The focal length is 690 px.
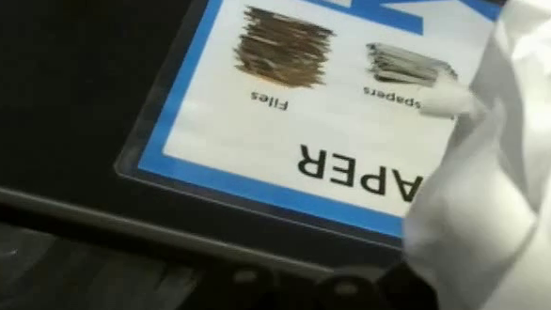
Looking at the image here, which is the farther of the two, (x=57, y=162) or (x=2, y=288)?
(x=2, y=288)

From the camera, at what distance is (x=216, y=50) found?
0.328 metres

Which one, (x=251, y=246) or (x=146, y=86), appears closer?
(x=251, y=246)

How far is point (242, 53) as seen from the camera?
0.331 meters

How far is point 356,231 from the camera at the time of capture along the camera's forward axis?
0.269 m

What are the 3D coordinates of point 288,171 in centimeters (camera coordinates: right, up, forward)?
(0.6, -0.7, 28.3)

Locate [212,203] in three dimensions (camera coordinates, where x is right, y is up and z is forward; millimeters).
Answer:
(-23, -18, 264)

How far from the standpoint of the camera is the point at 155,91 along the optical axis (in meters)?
0.299

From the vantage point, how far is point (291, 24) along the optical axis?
0.357 m

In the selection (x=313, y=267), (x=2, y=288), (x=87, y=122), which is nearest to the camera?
(x=313, y=267)

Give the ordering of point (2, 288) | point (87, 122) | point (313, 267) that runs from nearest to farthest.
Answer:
point (313, 267)
point (87, 122)
point (2, 288)

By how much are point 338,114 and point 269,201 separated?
0.066 meters

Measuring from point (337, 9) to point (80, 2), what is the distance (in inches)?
5.23

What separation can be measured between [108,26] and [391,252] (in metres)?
0.164

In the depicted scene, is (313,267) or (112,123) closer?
(313,267)

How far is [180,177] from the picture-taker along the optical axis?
269mm

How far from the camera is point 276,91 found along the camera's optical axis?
1.039 ft

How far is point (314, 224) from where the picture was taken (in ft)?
0.876

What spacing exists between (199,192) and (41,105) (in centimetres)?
7.1

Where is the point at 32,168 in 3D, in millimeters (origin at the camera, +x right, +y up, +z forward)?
(-86, -5, 257)

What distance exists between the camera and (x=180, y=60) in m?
0.316

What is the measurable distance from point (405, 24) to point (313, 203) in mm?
156

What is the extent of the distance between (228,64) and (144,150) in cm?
6.9
